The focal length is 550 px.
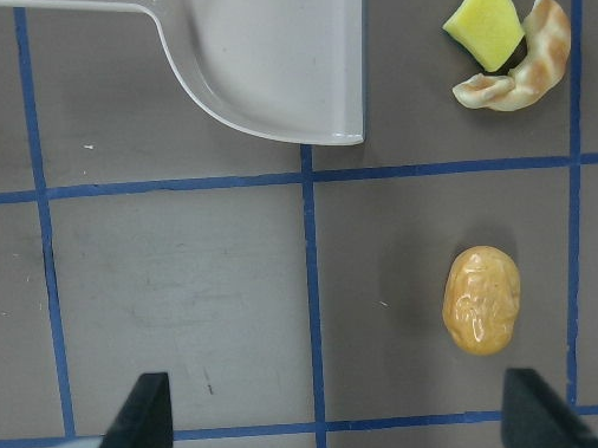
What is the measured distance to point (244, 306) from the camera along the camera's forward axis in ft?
1.67

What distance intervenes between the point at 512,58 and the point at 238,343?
13.84 inches

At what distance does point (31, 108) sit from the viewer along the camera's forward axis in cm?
48.9

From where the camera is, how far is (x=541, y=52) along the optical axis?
1.519ft

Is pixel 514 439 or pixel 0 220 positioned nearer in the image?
pixel 514 439

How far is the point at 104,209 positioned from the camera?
1.634 ft

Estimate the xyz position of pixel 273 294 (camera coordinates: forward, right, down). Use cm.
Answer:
(50.7, -2.3, 6.6)

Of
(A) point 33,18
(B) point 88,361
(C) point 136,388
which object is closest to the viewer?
(C) point 136,388

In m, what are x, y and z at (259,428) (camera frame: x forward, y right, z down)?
(0.521, -0.038, 0.195)

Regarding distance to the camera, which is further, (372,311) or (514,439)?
(372,311)

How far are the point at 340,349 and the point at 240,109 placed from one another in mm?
237

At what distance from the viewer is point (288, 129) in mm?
485

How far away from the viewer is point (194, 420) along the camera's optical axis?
0.52m

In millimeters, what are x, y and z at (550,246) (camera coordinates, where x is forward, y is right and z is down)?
(505, 229, 21)

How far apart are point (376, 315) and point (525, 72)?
24.5cm

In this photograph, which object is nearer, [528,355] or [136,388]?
[136,388]

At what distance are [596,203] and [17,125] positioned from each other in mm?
523

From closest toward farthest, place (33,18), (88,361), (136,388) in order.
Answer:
(136,388), (33,18), (88,361)

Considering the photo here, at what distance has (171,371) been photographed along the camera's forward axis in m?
0.52

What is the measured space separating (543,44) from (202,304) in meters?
0.37

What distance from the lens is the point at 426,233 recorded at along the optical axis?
50.3 cm

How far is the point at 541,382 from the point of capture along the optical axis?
5.12 inches

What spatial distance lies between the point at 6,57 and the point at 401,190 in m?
0.37
